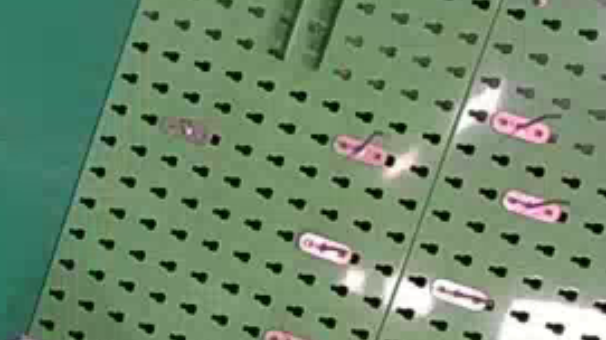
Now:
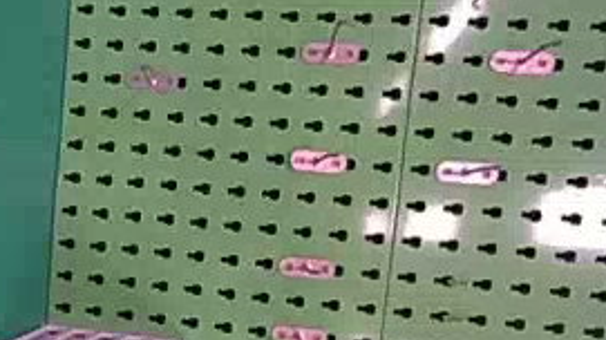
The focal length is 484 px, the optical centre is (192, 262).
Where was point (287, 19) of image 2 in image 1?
[328, 108]
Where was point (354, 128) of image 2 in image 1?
[365, 226]
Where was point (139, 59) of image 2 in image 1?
[180, 107]
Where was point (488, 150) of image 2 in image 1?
[482, 281]
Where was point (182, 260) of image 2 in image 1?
[173, 308]
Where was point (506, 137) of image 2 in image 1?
[501, 270]
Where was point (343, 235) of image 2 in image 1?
[331, 323]
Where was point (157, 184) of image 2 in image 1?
[168, 230]
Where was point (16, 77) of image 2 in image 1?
[61, 103]
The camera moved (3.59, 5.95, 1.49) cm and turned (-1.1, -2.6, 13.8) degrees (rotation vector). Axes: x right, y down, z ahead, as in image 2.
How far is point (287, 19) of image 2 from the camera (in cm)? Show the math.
In image 1: (328, 108)
Lens distortion: small
Corrected for the turn = (328, 108) rotated by (1.1, 2.6, -13.8) degrees = (310, 65)
Parallax in y = 65 - 19 = 46 px
Pixels from centre = 65 - 262 = -197 px
Depth = (focal length × move down - pixels from centre × move ahead) / parallax = (484 × 5.95 - (-197) × 1.49) / 46 = (2879.8 - (-293.53)) / 46 = 3173.33 / 46 = 69.0 cm
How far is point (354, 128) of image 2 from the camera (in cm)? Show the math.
In image 1: (365, 226)
Lens distortion: small
Corrected for the turn = (365, 226) rotated by (1.1, 2.6, -13.8) degrees = (375, 172)
Parallax in y = 172 - 128 = 44 px
Pixels from centre = 172 - 262 = -90 px
Depth = (focal length × move down - pixels from centre × move ahead) / parallax = (484 × 5.95 - (-90) × 1.49) / 44 = (2879.8 - (-134.1)) / 44 = 3013.9 / 44 = 68.5 cm
